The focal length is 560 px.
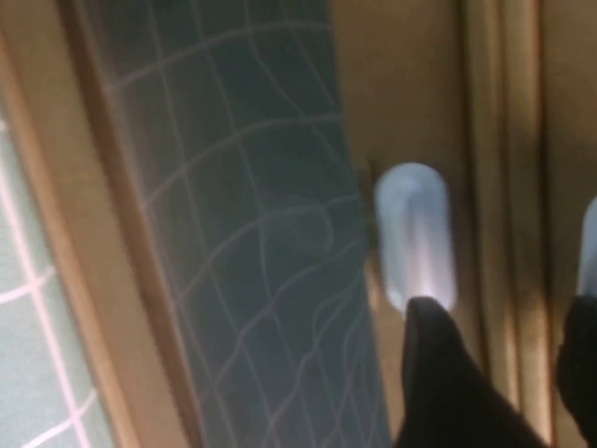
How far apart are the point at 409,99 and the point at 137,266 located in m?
0.104

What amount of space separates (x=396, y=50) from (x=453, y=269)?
2.05 inches

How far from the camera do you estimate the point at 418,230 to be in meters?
0.131

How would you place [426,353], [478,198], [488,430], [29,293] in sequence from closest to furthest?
[488,430]
[426,353]
[478,198]
[29,293]

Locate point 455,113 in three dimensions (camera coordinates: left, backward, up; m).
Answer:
(-0.035, -0.121, 0.025)

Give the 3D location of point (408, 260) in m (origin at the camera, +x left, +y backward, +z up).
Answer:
(-0.028, -0.135, -0.007)

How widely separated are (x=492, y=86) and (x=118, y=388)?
0.161m

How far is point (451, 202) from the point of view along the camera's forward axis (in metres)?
0.129

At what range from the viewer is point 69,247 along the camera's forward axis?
188 millimetres

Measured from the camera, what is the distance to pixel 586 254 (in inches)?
4.61

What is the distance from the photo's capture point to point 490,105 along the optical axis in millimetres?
116

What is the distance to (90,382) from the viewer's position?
0.201 metres

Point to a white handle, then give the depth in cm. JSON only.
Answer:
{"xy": [415, 234], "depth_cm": 13.2}

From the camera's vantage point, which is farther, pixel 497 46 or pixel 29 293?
pixel 29 293

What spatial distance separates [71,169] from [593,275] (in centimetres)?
14.7

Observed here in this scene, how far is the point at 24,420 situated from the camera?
0.177m

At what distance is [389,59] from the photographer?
12.4 centimetres

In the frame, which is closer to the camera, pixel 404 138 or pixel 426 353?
pixel 426 353
